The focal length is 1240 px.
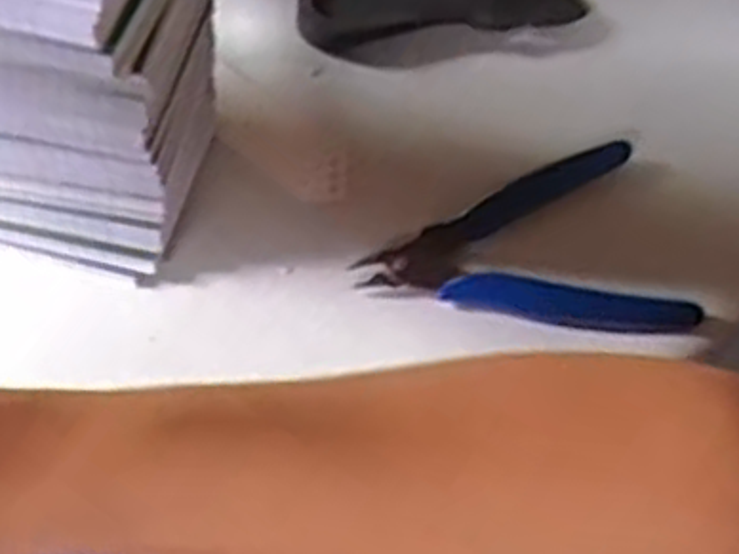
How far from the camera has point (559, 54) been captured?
52.3 cm

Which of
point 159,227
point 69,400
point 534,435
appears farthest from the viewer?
point 159,227

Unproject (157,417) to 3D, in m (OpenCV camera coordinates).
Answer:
(-0.045, 0.030, 0.259)

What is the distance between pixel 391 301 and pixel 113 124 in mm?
118

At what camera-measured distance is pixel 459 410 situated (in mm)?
286

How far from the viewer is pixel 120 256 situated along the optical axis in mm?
441

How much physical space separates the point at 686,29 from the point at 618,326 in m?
0.164

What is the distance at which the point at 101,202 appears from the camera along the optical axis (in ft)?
1.408

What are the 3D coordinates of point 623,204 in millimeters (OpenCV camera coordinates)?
(97, -28, 477)

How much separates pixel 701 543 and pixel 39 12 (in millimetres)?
231

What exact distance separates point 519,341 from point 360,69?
0.136 meters

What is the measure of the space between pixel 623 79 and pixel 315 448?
1.000ft

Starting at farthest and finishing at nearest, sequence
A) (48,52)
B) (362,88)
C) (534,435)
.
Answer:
(362,88) → (48,52) → (534,435)

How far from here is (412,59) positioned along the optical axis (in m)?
0.514

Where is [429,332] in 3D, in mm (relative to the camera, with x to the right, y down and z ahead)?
(21, 20, 446)

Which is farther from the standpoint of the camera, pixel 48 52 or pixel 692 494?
pixel 48 52

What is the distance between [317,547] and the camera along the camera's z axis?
0.275 meters

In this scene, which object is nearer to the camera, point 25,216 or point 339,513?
point 339,513

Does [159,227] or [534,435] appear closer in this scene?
[534,435]

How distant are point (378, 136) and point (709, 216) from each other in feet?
0.433

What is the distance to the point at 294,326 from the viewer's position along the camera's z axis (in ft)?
1.452

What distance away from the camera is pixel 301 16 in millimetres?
509

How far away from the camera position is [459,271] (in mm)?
449
